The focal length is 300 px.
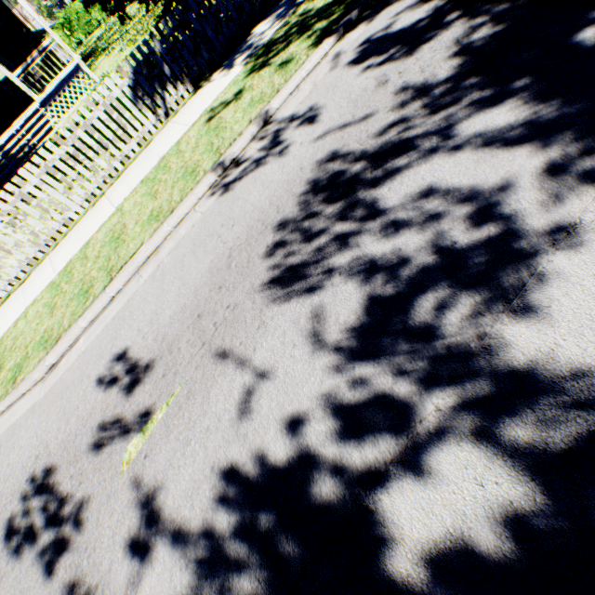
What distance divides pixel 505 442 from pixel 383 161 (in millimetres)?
2827

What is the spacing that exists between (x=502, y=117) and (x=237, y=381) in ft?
11.7

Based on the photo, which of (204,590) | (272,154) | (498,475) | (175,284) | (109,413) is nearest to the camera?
(498,475)

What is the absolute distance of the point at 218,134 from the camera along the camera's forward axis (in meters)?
5.30

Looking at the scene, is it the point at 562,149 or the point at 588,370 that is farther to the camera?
the point at 562,149

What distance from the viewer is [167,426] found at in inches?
119

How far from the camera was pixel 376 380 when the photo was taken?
7.45 ft

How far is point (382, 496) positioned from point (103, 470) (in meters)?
2.92

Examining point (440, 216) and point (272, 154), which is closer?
point (440, 216)

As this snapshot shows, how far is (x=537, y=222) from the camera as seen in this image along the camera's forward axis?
2.25 metres

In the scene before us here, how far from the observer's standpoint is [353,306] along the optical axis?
2.64 m

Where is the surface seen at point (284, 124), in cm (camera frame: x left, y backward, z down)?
(21, -466, -271)

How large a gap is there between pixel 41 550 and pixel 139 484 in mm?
1369

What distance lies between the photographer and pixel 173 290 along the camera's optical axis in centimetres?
402

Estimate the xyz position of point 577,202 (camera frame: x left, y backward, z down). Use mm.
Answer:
(-2057, -2184, -699)

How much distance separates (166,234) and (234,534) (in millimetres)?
4054

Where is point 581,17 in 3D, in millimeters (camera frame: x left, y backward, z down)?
(-2791, -2924, -2755)

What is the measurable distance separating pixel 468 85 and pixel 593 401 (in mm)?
3252

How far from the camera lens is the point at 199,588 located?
2.19m

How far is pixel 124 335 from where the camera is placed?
4086mm

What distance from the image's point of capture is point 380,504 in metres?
1.91

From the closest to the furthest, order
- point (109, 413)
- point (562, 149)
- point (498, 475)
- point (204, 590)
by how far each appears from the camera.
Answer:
point (498, 475), point (204, 590), point (562, 149), point (109, 413)

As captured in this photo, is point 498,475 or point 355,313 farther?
point 355,313
